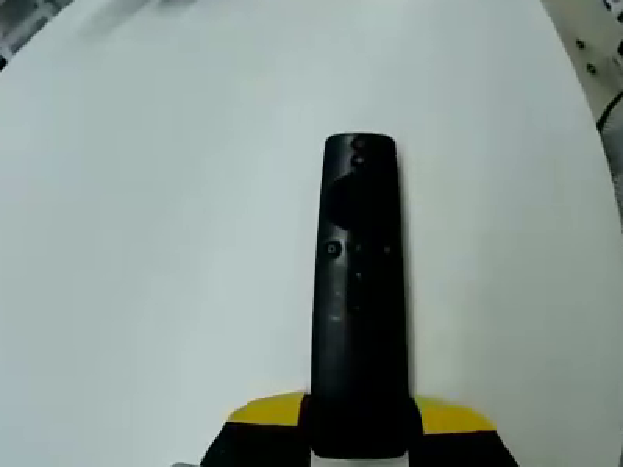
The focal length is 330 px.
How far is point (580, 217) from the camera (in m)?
0.166
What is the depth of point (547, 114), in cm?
20.3
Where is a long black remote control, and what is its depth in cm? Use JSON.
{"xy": [358, 408], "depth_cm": 10.5}
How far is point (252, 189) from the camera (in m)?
0.170
